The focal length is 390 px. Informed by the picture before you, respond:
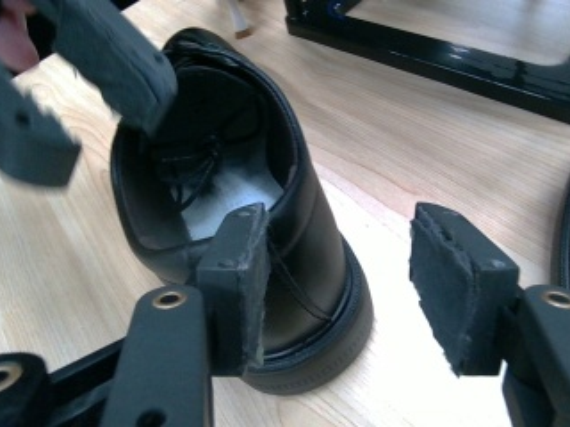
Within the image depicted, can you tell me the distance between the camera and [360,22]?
31.9 cm

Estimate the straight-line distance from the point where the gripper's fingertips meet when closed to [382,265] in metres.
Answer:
0.098

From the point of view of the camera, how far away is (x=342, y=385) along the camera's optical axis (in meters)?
0.173

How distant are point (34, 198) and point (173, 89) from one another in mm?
261

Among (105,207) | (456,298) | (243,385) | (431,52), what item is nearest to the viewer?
(456,298)

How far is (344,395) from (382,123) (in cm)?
17.3

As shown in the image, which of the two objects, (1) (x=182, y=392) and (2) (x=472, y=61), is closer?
(1) (x=182, y=392)

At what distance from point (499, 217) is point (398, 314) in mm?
75

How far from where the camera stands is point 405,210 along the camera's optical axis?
216 millimetres

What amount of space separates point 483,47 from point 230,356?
0.296 m

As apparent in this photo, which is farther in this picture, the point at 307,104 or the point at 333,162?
the point at 307,104

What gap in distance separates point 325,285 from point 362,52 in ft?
0.751

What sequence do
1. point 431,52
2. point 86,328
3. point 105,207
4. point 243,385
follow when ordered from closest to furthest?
point 243,385 < point 86,328 < point 431,52 < point 105,207

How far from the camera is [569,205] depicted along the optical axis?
16.7 cm

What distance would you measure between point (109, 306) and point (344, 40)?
26.0 centimetres

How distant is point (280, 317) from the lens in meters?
0.135

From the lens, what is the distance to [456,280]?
0.247 feet

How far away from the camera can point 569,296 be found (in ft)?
0.212

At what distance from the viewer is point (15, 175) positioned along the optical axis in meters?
0.094

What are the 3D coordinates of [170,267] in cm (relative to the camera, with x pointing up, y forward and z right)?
(-1.6, 12.0, -3.5)

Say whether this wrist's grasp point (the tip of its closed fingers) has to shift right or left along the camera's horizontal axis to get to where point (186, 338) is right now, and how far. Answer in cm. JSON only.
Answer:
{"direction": "left", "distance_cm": 3.1}

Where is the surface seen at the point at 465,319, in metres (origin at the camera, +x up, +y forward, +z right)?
(-0.020, 0.072, 0.035)

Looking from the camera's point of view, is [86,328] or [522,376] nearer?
[522,376]

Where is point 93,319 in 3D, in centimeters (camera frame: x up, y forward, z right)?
(-6.3, 23.6, -11.3)

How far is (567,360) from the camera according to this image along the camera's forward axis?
2.00 inches

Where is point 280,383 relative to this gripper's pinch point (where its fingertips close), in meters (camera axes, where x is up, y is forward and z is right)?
(-0.064, 0.050, -0.018)

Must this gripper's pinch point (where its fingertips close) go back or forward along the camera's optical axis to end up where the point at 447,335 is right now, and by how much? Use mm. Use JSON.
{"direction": "back", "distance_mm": 31}
